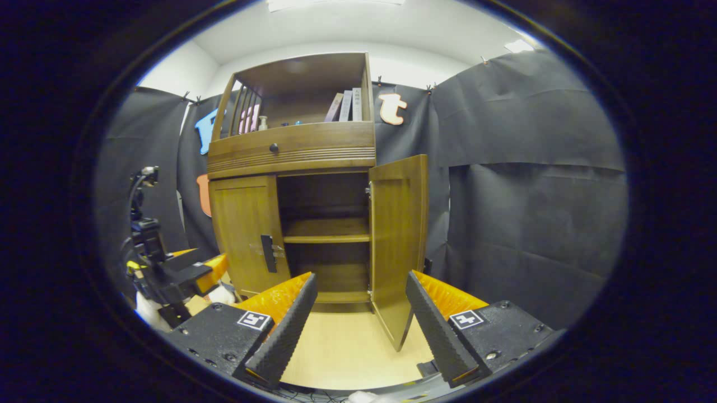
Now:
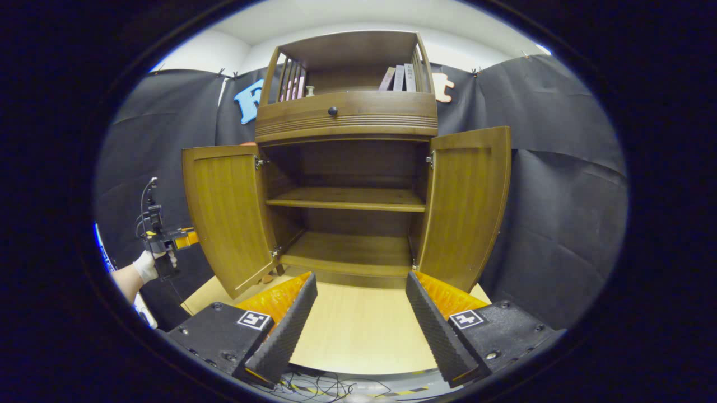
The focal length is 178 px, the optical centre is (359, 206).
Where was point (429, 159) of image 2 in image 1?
[368, 190]
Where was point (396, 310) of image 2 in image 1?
[360, 333]
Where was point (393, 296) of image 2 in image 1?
[356, 320]
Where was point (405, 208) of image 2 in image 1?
[350, 239]
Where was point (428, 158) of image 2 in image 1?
[367, 189]
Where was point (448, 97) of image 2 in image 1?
[400, 119]
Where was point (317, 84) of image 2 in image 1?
[271, 112]
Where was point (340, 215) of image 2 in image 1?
[296, 245]
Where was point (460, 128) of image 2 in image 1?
[411, 150]
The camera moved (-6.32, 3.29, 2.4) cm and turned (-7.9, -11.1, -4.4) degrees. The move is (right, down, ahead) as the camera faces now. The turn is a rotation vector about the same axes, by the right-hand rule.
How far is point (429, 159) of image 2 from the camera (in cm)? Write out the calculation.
Same point in image 1: (368, 190)
Lens distortion: too large to triangulate
Estimated depth ≈ 44.2 cm
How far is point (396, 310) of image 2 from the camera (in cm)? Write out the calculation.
Same point in image 1: (360, 333)
Lens distortion: too large to triangulate
Estimated depth ≈ 49.4 cm
